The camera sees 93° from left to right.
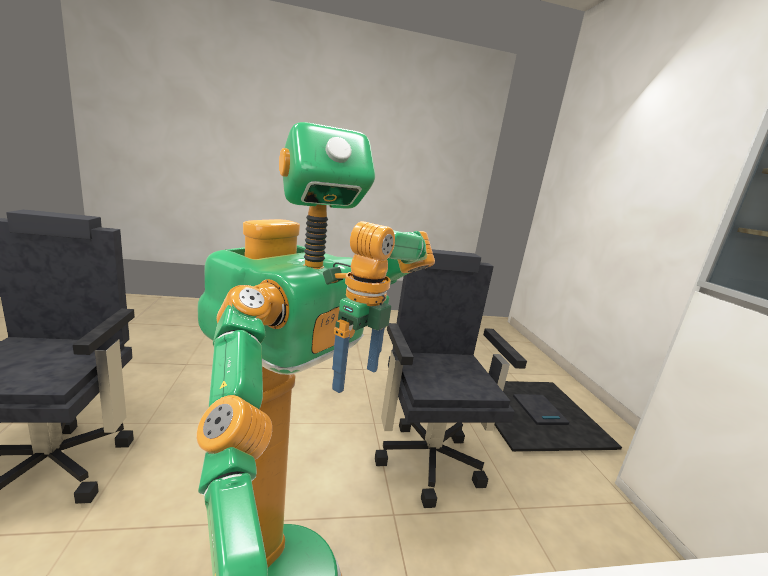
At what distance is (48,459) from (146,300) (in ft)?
6.514

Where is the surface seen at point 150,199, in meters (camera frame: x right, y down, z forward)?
(-2.715, -1.029, 4.273)

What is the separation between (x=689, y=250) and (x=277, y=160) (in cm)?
398.8

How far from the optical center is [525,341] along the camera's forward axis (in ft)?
11.860

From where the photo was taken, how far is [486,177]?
484.5 centimetres

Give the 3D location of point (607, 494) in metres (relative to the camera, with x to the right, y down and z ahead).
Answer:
(1.129, 1.043, 1.857)

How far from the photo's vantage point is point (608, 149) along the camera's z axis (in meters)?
2.834

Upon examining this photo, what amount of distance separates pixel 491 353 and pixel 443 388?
1.767m

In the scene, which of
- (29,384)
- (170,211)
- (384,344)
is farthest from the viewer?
(170,211)

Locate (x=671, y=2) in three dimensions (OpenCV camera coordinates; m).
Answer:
(1.877, -1.864, 2.399)

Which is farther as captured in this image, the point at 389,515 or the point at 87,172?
the point at 87,172

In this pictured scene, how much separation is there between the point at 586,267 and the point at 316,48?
3616mm

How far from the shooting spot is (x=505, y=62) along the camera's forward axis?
14.558ft

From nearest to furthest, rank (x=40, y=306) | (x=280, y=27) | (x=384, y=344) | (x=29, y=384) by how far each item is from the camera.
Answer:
(x=29, y=384), (x=40, y=306), (x=384, y=344), (x=280, y=27)

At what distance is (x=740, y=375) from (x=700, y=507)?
0.581 metres

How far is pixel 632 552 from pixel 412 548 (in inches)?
37.63

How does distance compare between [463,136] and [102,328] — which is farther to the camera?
[463,136]

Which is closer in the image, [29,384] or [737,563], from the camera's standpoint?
[737,563]

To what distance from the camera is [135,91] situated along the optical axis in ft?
12.867

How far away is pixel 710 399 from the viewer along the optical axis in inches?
59.23

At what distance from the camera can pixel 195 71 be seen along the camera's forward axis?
395.4 cm

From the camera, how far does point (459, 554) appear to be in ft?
4.776

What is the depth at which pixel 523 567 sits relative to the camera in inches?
56.66
